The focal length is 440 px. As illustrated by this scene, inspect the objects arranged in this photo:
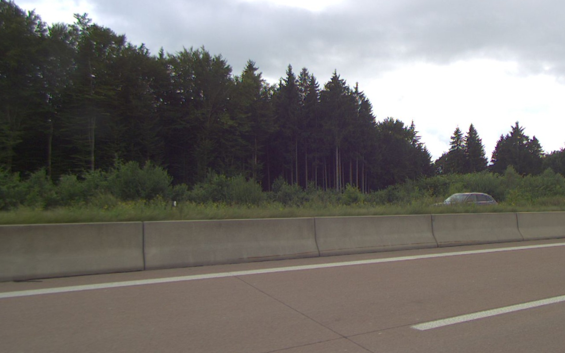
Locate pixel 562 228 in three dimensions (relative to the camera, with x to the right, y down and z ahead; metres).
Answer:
(9.16, 1.63, 13.39)

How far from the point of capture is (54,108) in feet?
198

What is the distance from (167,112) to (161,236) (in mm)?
62510

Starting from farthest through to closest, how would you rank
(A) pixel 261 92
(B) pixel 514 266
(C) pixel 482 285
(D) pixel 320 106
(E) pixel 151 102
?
1. (D) pixel 320 106
2. (A) pixel 261 92
3. (E) pixel 151 102
4. (B) pixel 514 266
5. (C) pixel 482 285

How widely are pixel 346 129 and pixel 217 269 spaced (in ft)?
234

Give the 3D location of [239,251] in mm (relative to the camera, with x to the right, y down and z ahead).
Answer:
(-819, 1393, 8578)

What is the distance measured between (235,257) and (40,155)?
66957 mm

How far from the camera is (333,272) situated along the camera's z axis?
721cm

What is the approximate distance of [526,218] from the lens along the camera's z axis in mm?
12751

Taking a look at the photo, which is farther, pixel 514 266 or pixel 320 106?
pixel 320 106

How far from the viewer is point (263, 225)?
901 centimetres

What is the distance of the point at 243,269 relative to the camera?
24.7ft

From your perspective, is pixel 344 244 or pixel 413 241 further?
pixel 413 241

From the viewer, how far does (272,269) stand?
7.50m

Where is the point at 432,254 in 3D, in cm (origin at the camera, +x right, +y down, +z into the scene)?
(320, 159, 900)

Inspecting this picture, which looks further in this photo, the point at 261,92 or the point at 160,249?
the point at 261,92

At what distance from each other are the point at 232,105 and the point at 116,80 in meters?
16.6

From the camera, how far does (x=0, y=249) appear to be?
7133 mm

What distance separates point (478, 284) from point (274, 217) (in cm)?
429

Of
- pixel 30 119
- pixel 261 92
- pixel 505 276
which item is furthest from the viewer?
pixel 261 92

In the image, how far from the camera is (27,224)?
7.30 m

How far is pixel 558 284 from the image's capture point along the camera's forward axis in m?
6.14

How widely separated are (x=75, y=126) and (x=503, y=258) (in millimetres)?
61495
